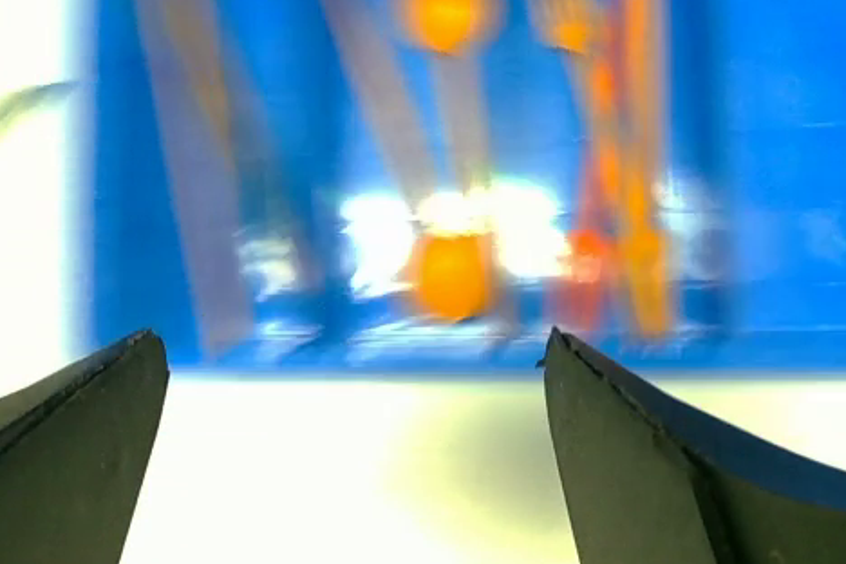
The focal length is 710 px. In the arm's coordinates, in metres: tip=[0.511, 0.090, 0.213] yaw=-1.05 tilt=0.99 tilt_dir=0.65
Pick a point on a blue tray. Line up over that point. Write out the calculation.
Blue tray: at (810, 190)
Going straight down, the gripper lands at: (447, 341)
Error right in the image ≈ 0.162 m
Error up in the image ≈ 0.068 m
Image right, in the arm's axes = (cos(yaw), sin(yaw)) = (cos(-1.05), sin(-1.05)) = (0.498, -0.867)
Image up, in the arm's axes = (-sin(yaw), cos(yaw)) = (0.867, 0.498)
Move = error right * image right + error up * image up = 0.162 * (0.498, -0.867) + 0.068 * (0.867, 0.498) = (0.140, -0.107) m
Goal = tip + move = (0.511, 0.090) + (0.140, -0.107) = (0.651, -0.017) m
Length of the move = sqrt(0.140^2 + (-0.107)^2) = 0.176 m
Lined up already (within 0.02 m)? 0.176 >= 0.02, so no
